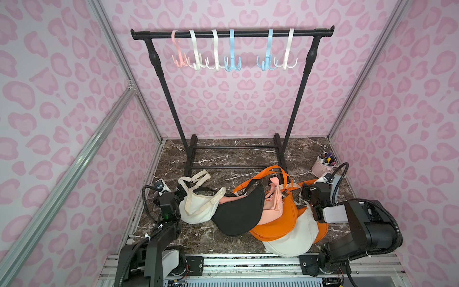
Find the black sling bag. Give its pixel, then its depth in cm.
(236, 215), 85.4 cm
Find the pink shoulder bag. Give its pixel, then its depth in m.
(273, 207), 0.820 m
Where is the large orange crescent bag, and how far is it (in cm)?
(323, 227), 79.9 cm
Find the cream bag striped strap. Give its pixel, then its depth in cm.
(194, 207), 89.8 cm
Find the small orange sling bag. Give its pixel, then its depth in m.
(283, 229), 0.791 m
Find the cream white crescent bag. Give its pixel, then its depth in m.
(303, 236), 0.786 m
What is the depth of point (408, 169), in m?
0.726
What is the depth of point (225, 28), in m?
0.790
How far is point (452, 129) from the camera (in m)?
0.575
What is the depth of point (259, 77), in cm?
95.4
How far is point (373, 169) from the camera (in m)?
0.899
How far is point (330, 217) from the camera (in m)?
0.648
